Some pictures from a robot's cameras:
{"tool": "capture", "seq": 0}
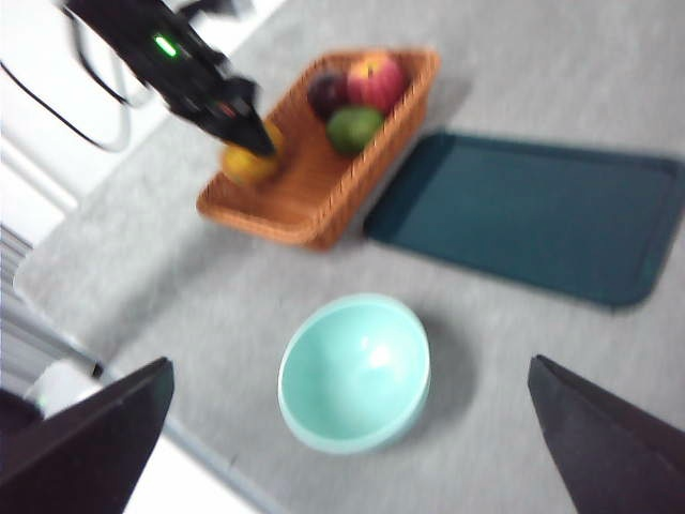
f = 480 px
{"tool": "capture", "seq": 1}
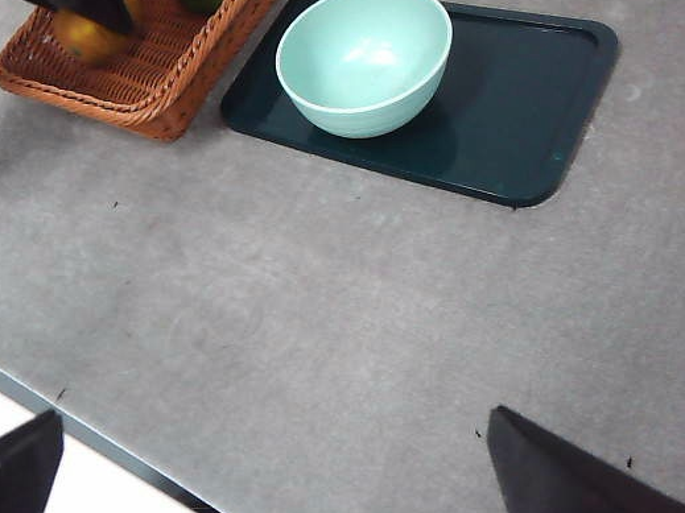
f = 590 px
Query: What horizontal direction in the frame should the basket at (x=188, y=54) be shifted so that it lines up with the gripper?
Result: right
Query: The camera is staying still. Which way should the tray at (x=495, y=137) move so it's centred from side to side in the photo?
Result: left
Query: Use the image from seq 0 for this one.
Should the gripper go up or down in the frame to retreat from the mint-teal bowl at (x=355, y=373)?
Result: up
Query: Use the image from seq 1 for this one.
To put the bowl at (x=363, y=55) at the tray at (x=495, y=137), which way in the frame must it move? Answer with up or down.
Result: down
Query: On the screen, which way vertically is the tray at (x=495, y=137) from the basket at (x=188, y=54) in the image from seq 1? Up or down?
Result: down
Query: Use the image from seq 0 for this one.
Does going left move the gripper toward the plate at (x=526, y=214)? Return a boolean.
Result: False
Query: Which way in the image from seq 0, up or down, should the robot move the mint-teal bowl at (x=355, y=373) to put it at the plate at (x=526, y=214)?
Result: up
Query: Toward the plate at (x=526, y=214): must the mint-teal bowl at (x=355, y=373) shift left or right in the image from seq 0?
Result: right
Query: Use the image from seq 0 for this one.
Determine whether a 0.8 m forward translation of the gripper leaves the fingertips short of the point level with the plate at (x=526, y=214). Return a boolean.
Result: False
